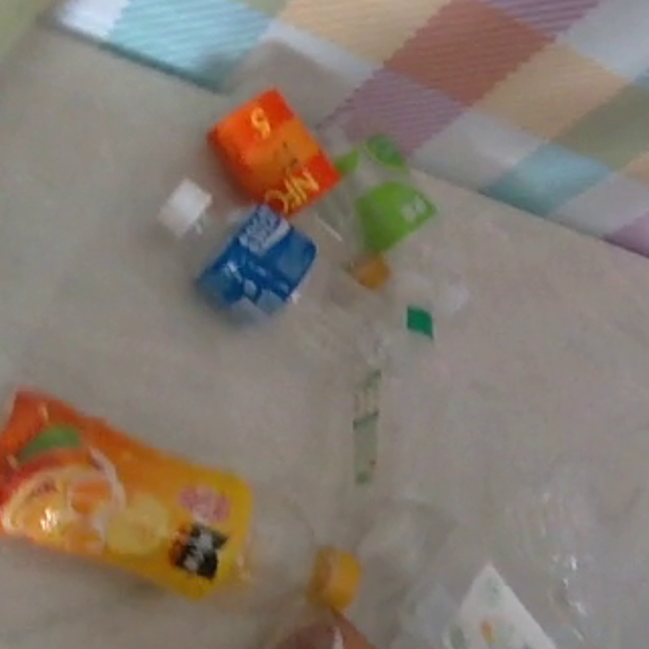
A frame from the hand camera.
Should the end effector go left or right so it's aligned with the white ribbed cap seen at [187, 205]?
Answer: left
left or right of the gripper, the orange cap seen at [335, 581]?
Answer: left
Self-check: in my camera frame, up or down to aim at the orange cap seen at [335, 581]?
Answer: down
I'd like the distance from the camera to the white ribbed cap seen at [187, 205]. Use centimeters. Roughly is fine.
Answer: 46 centimeters
From this vantage point, how far off is the orange cap seen at [335, 581]? Use centimeters. Roughly is fine.
Answer: 41 centimeters
